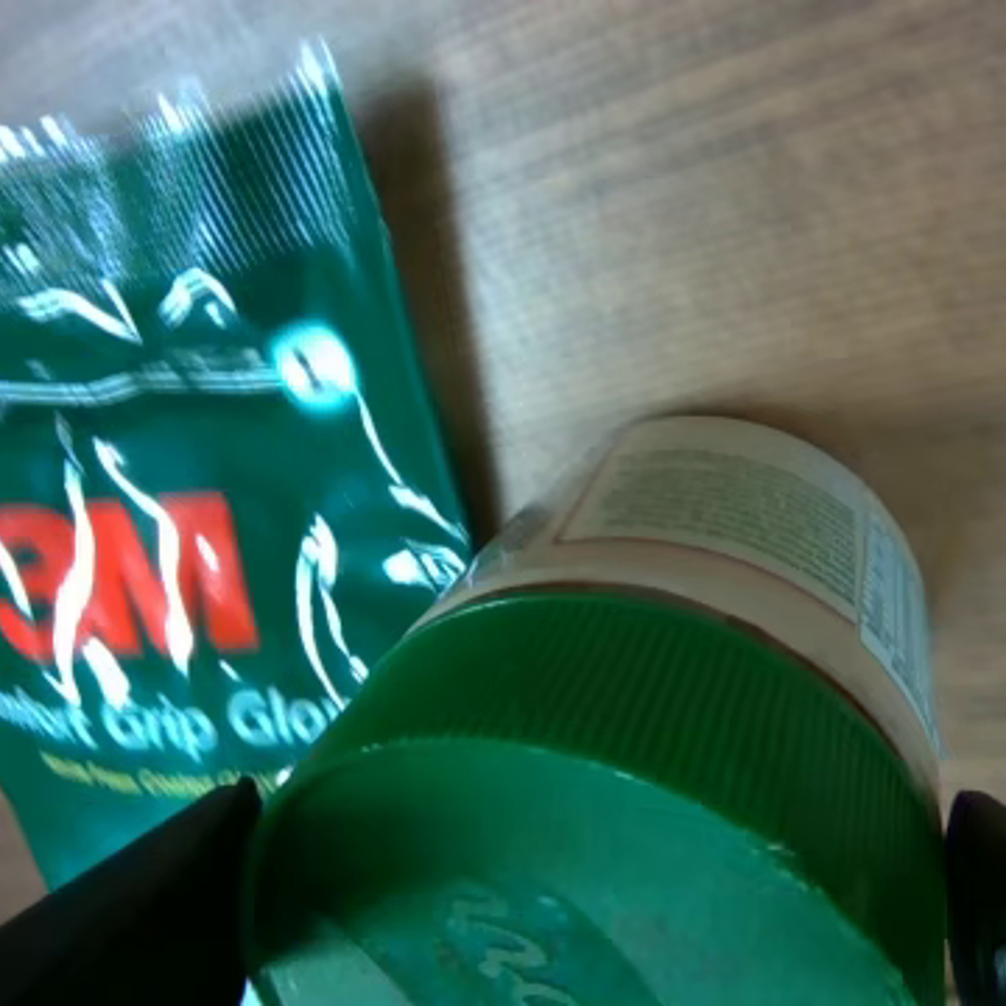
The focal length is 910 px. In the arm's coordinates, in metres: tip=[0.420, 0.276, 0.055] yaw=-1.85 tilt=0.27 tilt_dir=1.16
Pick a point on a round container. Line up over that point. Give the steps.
Round container: at (602, 814)
Spot straight below the gripper: (601, 832)
Gap right in the picture ≈ 0.006 m
Gap up in the picture ≈ 0.020 m
Picture right, in the arm's axes = (cos(yaw), sin(yaw)) = (cos(-1.85), sin(-1.85)) = (-0.276, -0.961)
Picture up, in the arm's axes = (-sin(yaw), cos(yaw)) = (0.961, -0.276)
Move = gap right · picture right + gap up · picture up = 0.006 · (-0.276, -0.961) + 0.020 · (0.961, -0.276) = (0.018, -0.011) m
Target = tip + move = (0.420, 0.276) + (0.018, -0.011) = (0.438, 0.265) m
Length of the move = √(0.018² + (-0.011)²) = 0.021 m
Lined up before the move (within 0.02 m)? 0.021 ≥ 0.02, so no
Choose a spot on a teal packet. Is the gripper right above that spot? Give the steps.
Teal packet: at (74, 325)
Spot straight below the gripper: (601, 832)
Gap right in the picture ≈ -0.106 m
Gap up in the picture ≈ 0.038 m
Picture right, in the arm's axes = (cos(yaw), sin(yaw)) = (cos(-1.85), sin(-1.85)) = (-0.276, -0.961)
Picture up, in the arm's axes = (-sin(yaw), cos(yaw)) = (0.961, -0.276)
Move = gap right · picture right + gap up · picture up = -0.106 · (-0.276, -0.961) + 0.038 · (0.961, -0.276) = (0.066, 0.091) m
Target = tip + move = (0.420, 0.276) + (0.066, 0.091) = (0.486, 0.367) m
Length of the move = √(0.066² + 0.091²) = 0.112 m
Lined up (within 0.02 m)? 0.112 ≥ 0.02, so no
